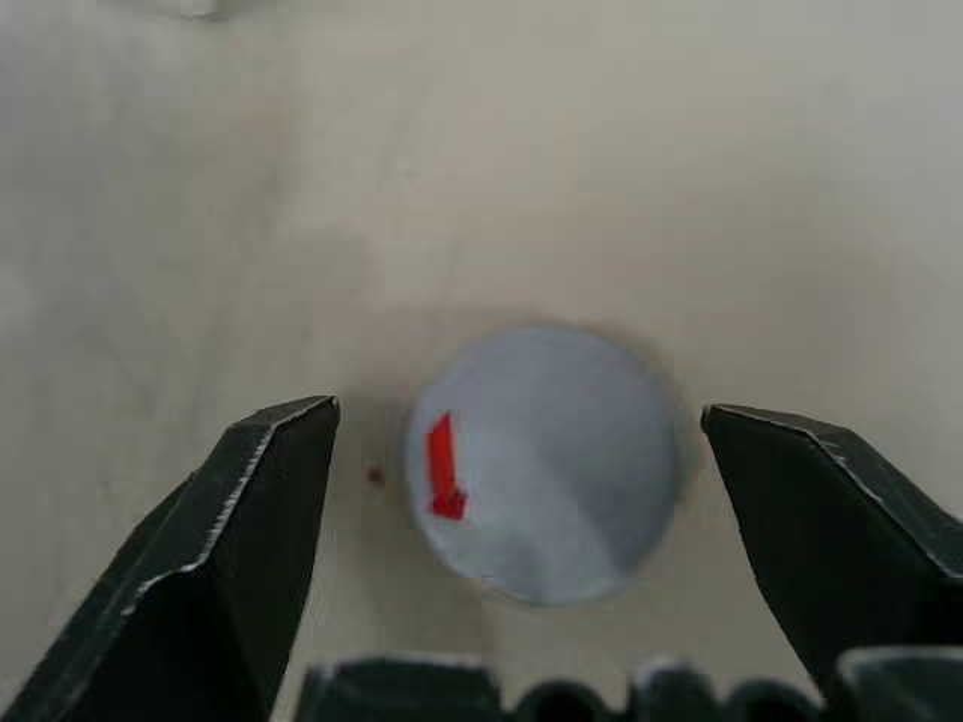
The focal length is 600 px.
Width of the round grey ridged lid please. Tell me briefly. Answer: About 1.8 inches across.
